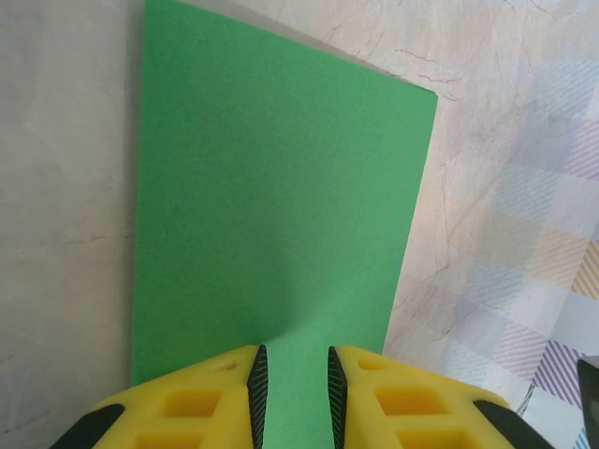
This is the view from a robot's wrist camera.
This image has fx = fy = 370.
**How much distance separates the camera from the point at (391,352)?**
16.4cm.

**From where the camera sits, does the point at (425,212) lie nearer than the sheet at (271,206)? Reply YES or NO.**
NO.

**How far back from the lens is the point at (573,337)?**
57.9cm.

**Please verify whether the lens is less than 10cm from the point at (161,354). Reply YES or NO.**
YES.

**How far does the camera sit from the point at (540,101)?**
19.4cm.

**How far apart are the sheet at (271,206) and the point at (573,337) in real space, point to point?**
69.1cm.

